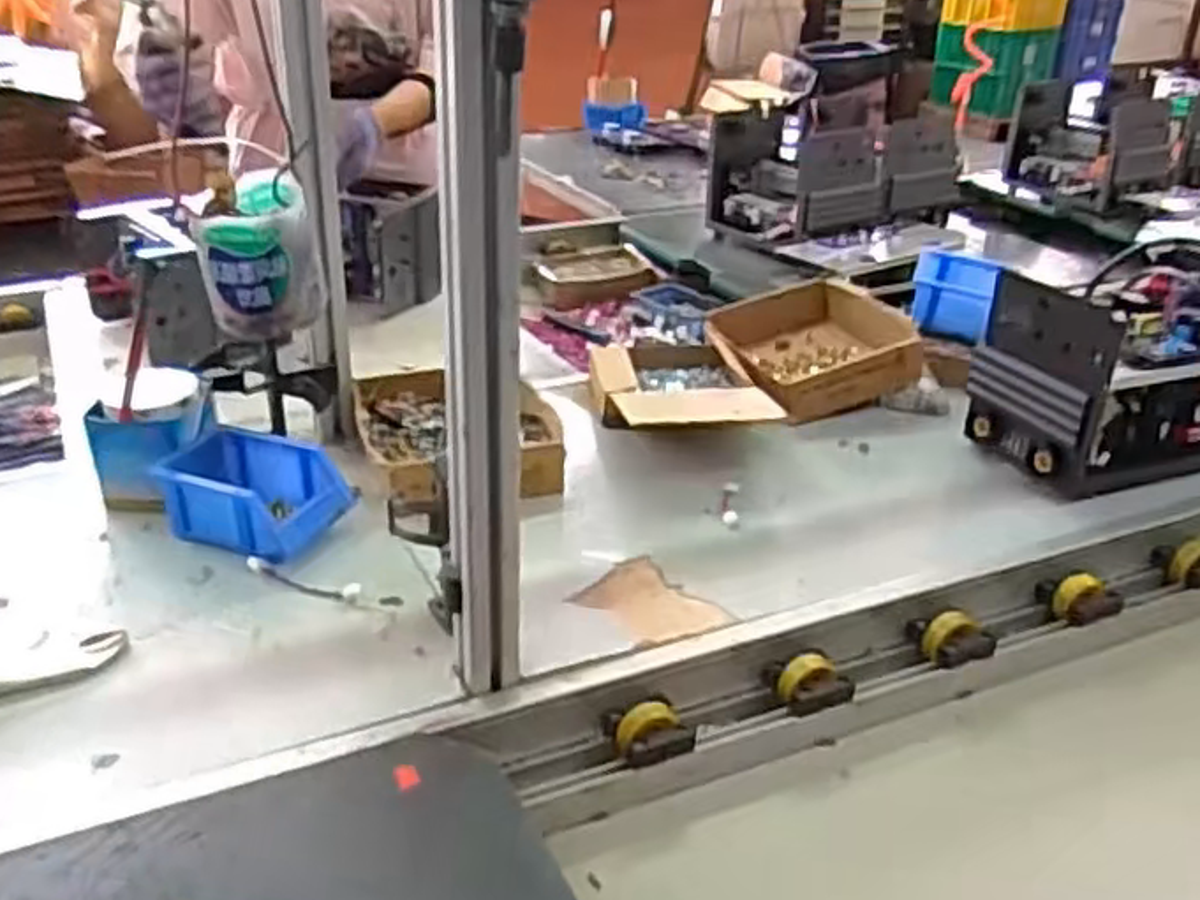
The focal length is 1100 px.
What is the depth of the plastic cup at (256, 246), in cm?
58.7
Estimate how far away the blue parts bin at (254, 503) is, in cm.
100.7
